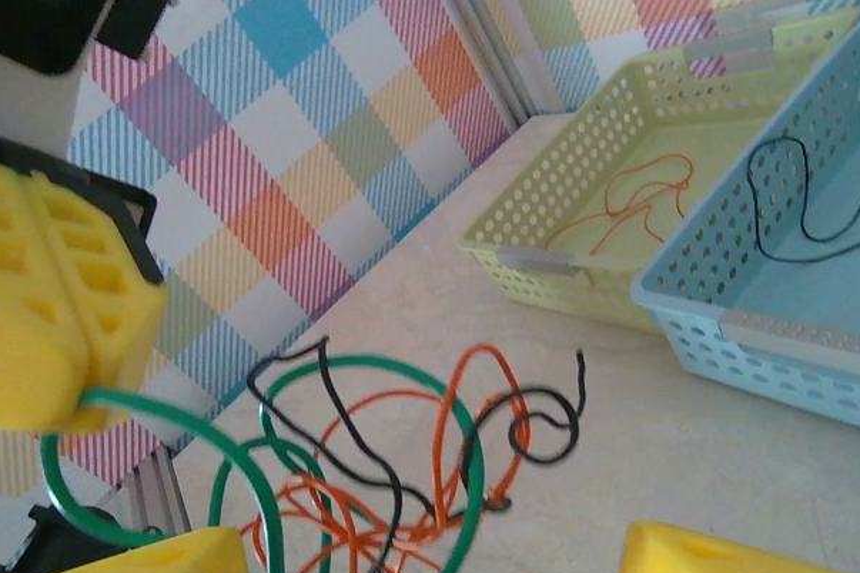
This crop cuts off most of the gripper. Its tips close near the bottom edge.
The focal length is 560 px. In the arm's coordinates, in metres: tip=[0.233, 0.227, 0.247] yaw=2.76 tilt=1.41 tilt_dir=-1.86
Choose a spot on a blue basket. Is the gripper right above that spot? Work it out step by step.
Blue basket: pixel (789, 332)
Spot straight below the gripper: below the image
Offset right in the image ~ 0.111 m
Offset up in the image ~ 0.155 m
Image right, in the arm's axes = (cos(yaw), sin(yaw)) = (cos(2.76), sin(2.76)) = (-0.928, 0.372)
Image up, in the arm's axes = (-sin(yaw), cos(yaw)) = (-0.372, -0.928)
Move = offset right * image right + offset up * image up = 0.111 * (-0.928, 0.372) + 0.155 * (-0.372, -0.928) = (-0.161, -0.103) m
Goal = tip + move = (0.233, 0.227) + (-0.161, -0.103) = (0.072, 0.124) m
Length of the move = sqrt((-0.161)**2 + (-0.103)**2) = 0.191 m
Lined up (within 0.02 m)? 0.191 >= 0.02, so no
